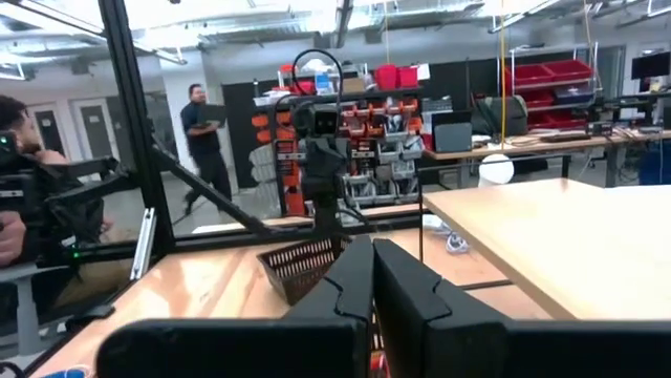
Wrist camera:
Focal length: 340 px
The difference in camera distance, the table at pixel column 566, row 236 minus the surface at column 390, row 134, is -1.93 m.
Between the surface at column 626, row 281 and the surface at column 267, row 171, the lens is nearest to the surface at column 626, row 281.
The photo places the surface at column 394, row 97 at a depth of 2.17 m.
